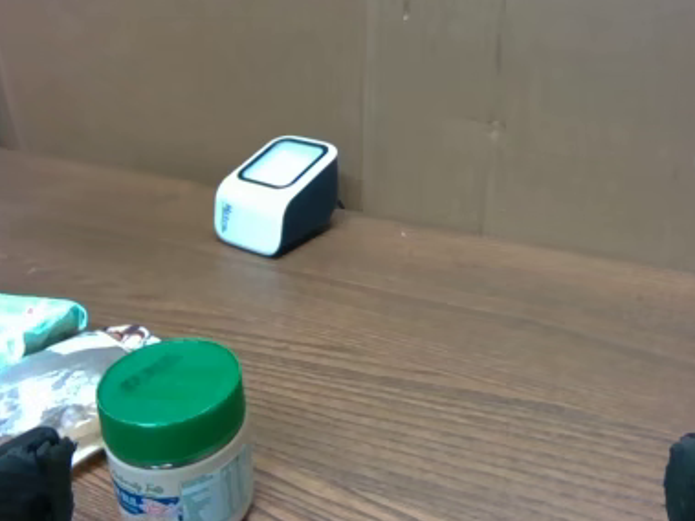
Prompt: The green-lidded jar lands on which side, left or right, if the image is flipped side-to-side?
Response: Right

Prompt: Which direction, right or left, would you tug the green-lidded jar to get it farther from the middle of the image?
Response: Left

